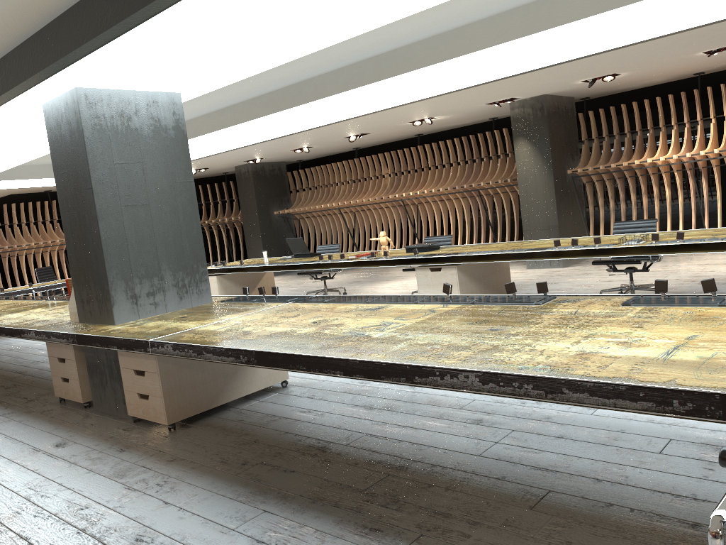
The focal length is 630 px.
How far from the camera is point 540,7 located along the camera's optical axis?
15.6ft

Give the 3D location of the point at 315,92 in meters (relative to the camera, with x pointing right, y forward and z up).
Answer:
(-0.49, 6.46, 1.74)

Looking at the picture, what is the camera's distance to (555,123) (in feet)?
33.3

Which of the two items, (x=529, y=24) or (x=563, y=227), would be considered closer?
(x=529, y=24)

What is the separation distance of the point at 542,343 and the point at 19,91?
162 inches

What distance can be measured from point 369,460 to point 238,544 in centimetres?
94

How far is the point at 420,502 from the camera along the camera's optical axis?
9.56 feet

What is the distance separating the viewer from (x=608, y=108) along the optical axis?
14.6m

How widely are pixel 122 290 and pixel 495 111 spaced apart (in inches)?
327

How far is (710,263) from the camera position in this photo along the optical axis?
866 centimetres

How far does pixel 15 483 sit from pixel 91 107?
8.72 feet

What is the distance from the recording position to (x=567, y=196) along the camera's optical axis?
1039 centimetres

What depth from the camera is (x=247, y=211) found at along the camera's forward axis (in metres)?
15.3

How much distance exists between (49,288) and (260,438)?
8.40m

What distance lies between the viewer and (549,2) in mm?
4717

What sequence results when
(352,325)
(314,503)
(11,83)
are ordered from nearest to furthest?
(314,503) → (352,325) → (11,83)

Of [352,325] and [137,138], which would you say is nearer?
[352,325]

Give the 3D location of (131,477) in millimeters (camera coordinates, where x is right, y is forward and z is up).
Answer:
(-1357, 3685, -1262)

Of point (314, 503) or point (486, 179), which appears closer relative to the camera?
point (314, 503)

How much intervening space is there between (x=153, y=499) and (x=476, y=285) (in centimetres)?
458

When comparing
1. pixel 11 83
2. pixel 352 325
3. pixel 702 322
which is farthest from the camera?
pixel 11 83

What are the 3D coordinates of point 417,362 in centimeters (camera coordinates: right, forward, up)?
(22, 252, -41)

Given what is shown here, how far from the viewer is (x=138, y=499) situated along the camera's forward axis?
336 centimetres
